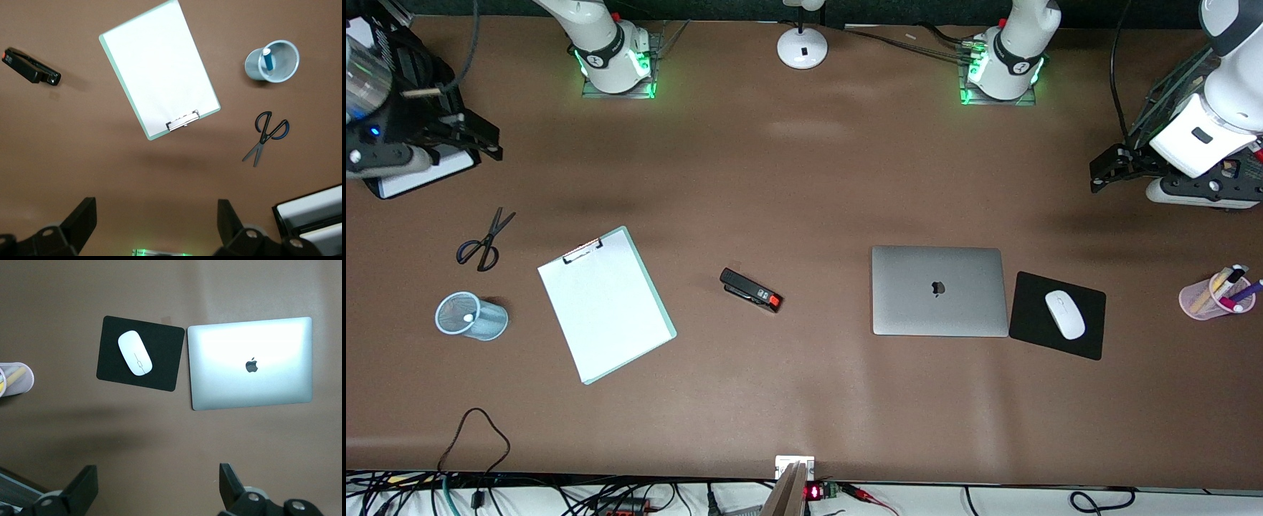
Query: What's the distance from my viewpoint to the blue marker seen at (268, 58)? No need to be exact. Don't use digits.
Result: Forty-seven centimetres
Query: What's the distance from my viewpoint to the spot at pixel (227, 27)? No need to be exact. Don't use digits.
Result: Fifty-three centimetres
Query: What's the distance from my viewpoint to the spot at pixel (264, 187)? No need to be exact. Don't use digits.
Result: Sixty-one centimetres
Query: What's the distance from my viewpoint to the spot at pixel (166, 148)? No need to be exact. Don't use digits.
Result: Fifty-nine centimetres
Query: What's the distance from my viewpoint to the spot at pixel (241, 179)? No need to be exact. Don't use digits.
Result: Sixty-one centimetres
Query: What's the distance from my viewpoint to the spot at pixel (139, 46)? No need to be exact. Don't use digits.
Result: Fifty-four centimetres
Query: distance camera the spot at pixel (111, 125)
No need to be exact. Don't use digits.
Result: Fifty-eight centimetres
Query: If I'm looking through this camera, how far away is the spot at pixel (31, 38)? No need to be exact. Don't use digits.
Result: Fifty-four centimetres
